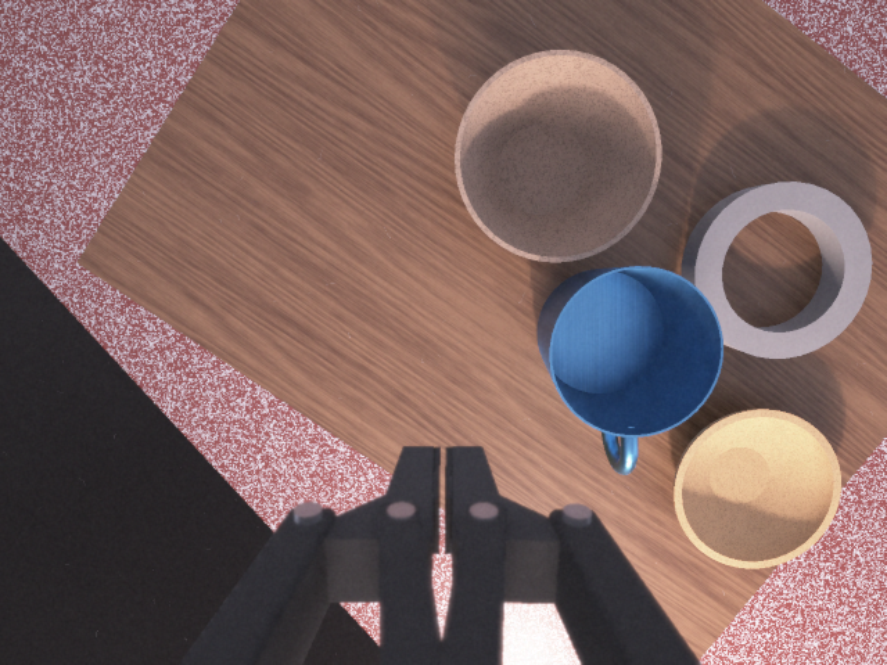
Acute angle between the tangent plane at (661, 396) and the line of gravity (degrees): 3
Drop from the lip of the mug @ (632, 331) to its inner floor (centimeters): 8
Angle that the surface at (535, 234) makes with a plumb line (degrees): 28
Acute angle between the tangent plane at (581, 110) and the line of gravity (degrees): 30
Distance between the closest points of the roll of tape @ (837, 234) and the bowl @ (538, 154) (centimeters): 6
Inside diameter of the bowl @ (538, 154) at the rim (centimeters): 11
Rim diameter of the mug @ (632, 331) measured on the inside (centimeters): 9
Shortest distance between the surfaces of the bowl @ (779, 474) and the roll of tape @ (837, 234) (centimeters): 3
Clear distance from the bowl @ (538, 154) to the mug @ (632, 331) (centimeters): 1
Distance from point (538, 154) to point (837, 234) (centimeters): 19
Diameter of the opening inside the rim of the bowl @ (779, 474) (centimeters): 10
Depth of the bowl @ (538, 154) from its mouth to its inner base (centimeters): 6
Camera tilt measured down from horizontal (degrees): 82
